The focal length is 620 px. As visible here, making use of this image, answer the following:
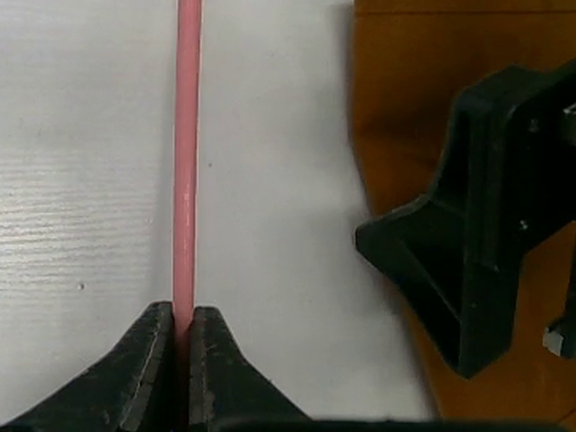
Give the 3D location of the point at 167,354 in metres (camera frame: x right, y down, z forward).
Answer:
(-0.022, 0.025, 0.109)

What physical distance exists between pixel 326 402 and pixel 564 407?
4.50 inches

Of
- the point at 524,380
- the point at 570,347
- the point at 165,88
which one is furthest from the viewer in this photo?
the point at 524,380

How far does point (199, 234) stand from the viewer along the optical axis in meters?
0.25

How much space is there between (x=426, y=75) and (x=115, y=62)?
130 mm

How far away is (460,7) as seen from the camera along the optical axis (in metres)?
0.28

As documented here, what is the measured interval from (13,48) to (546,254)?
0.804 ft

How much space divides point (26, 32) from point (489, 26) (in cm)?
19.3

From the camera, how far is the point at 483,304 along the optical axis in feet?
0.64

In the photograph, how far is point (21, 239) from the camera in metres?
0.22

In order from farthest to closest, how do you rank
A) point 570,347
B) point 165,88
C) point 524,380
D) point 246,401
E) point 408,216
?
1. point 524,380
2. point 165,88
3. point 408,216
4. point 570,347
5. point 246,401

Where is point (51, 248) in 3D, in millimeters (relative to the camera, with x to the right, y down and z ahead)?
(-89, 12, 225)

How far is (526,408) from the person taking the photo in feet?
0.93

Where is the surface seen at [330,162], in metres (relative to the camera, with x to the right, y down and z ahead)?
(0.018, -0.023, 0.278)

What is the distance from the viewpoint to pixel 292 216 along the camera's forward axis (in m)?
0.27

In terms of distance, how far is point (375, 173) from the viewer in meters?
0.28

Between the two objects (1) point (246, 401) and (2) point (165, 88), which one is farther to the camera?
(2) point (165, 88)

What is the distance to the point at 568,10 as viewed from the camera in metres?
0.29

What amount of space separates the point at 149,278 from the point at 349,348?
9.1cm

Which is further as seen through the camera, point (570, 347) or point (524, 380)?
point (524, 380)

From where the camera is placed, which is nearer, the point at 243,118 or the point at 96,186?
the point at 96,186

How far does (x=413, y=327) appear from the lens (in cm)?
27.5

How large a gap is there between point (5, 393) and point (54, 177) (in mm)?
83
